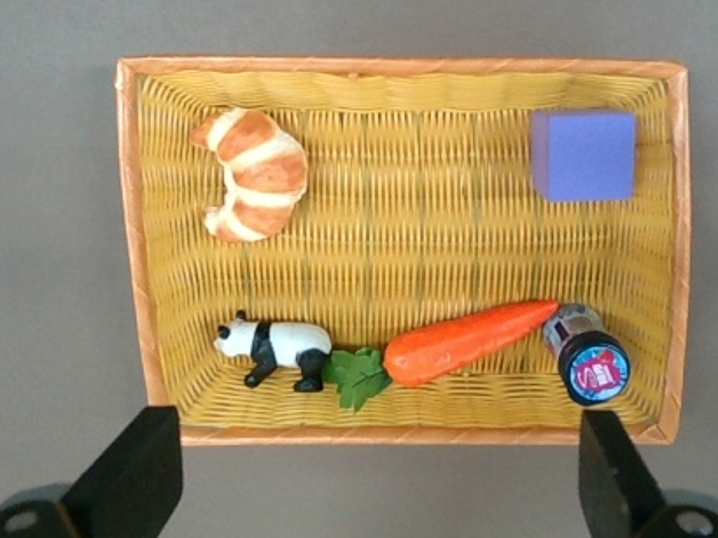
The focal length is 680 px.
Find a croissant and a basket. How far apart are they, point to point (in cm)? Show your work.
Croissant: at (263, 160), depth ~ 48.2 cm
Basket: at (422, 225), depth ~ 54.2 cm
Difference across the image ~ 12.3 cm
Depth difference = 54.2 - 48.2 = 6.0 cm
Distance = sqrt(difference across the image**2 + depth difference**2) = sqrt(12.3**2 + 6.0**2) = 13.7 cm
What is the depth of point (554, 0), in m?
0.524
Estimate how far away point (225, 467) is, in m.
0.573
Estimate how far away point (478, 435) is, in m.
0.503
